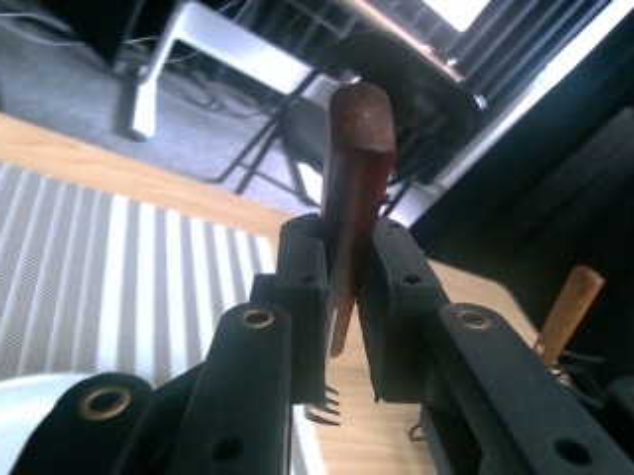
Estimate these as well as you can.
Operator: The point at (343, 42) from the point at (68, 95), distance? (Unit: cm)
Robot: 97 cm.
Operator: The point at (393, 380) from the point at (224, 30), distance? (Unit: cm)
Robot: 186 cm.
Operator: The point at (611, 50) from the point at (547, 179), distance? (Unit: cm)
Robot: 44 cm.
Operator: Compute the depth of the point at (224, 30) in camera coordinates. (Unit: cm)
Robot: 169 cm.
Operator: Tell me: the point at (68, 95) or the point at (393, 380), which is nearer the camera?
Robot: The point at (393, 380).
